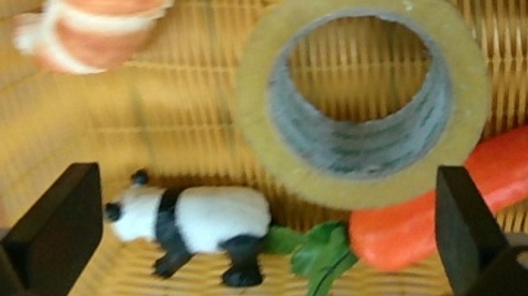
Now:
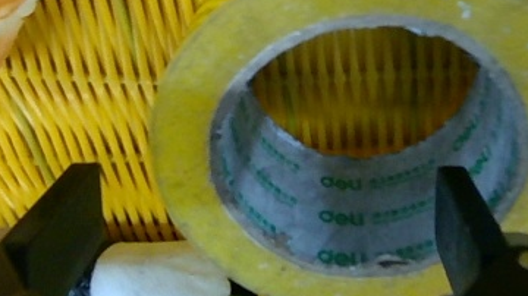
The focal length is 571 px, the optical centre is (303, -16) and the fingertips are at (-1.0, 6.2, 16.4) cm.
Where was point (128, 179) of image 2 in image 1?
[201, 141]
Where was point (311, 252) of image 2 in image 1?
[326, 165]
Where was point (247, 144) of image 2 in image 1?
[287, 103]
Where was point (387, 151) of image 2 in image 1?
[376, 119]
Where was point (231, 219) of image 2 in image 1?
[277, 138]
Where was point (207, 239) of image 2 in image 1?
[262, 153]
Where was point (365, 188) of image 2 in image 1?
[361, 138]
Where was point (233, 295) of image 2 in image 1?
[273, 223]
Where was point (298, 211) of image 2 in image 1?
[317, 145]
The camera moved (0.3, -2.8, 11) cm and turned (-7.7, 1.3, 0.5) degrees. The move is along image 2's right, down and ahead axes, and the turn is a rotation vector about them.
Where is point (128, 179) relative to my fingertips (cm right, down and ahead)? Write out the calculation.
In image 1: (201, 141)
Lens distortion: small
Corrected for the turn = (201, 141) rotated by (7.7, -1.3, -0.5) degrees = (192, 62)
Shift in y = 62 - 179 = -117 px
Pixels from centre = 62 - (-16) = 78 px
Depth = (focal length · move down - pixels from centre · move ahead) / shift = (571 · (-2.8) - 78 · 11) / (-117) = (-1598.8 - 858) / (-117) = -2456.8 / (-117) = 21.0 cm
Right of the camera = (x - centre x) · depth / focal length = (128 - 303) · 21.0 / 571 = -6.4 cm
Down from the camera = (y - centre y) · depth / focal length = (179 - (-16)) · 21.0 / 571 = 7.2 cm
Offset = (right, down, depth) - fingertips = (-6.4, 7.2, 21.0) - (-1.0, 6.2, 16.4) = (-5.4, 1.0, 4.6) cm
Between the fingers? no
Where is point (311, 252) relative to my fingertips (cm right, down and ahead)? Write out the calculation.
In image 1: (326, 165)
Lens distortion: small
Corrected for the turn = (326, 165) rotated by (7.7, -1.3, -0.5) degrees = (314, 83)
Shift in y = 83 - 252 = -169 px
Pixels from centre = 83 - (-16) = 99 px
Depth = (focal length · move down - pixels from centre · move ahead) / shift = (571 · (-2.8) - 99 · 11) / (-169) = (-1598.8 - 1089) / (-169) = -2687.8 / (-169) = 15.9 cm
Right of the camera = (x - centre x) · depth / focal length = (311 - 303) · 15.9 / 571 = 0.2 cm
Down from the camera = (y - centre y) · depth / focal length = (252 - (-16)) · 15.9 / 571 = 7.5 cm
Offset = (right, down, depth) - fingertips = (0.2, 7.5, 15.9) - (-1.0, 6.2, 16.4) = (1.2, 1.3, -0.5) cm
Between the fingers? maybe
